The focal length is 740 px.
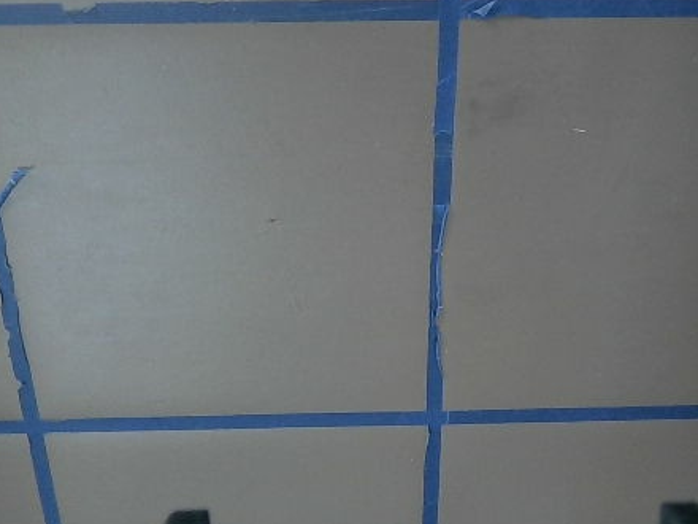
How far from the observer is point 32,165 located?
1.282ft

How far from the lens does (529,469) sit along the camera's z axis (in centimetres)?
46.5

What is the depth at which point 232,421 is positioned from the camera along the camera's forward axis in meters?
0.451

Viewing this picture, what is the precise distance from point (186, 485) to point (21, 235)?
0.600ft

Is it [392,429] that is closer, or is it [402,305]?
[402,305]

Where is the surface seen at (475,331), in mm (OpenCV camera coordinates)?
(74, 40, 428)

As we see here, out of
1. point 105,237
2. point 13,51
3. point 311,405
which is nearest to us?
point 13,51

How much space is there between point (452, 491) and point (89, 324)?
246 millimetres

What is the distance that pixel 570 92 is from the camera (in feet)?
1.234

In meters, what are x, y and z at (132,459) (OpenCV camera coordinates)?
(-0.134, 0.122, 0.460)

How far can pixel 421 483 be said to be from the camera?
1.538ft

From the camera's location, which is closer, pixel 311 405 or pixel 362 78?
pixel 362 78

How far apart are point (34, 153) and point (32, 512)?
9.24 inches

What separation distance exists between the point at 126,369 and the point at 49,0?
0.204 metres

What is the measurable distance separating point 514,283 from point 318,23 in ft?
0.584

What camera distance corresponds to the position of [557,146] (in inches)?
15.24

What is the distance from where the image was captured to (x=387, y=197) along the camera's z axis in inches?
15.65

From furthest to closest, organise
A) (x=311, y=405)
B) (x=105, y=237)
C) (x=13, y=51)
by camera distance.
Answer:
(x=311, y=405) → (x=105, y=237) → (x=13, y=51)

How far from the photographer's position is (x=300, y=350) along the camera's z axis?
43.2 centimetres

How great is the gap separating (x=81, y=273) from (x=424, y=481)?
243mm

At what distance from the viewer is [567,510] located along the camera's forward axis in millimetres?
478

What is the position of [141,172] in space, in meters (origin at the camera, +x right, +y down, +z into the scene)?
(-0.109, -0.047, 0.392)
